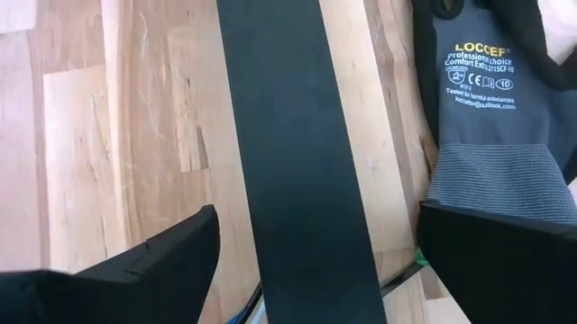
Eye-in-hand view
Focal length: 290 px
Q1. the camera and pixel <71, 260> more than 5 inches apart?
A1. Yep

Q2. What is the distance between the camera and pixel <406, 125>? Tell me briefly.
A2. The distance from the camera to pixel <406, 125> is 7.2 inches.

Q3. How much is the distance from pixel <130, 198> to pixel <71, 260>? Tell me briefly.
A3. Measured point to point, pixel <130, 198> and pixel <71, 260> are 2.0 inches apart.

Q4. Guess how far pixel <500, 88> is from the lens. Tell me briefly.
A4. Along the camera's viewing axis, pixel <500, 88> is 6.9 inches out.

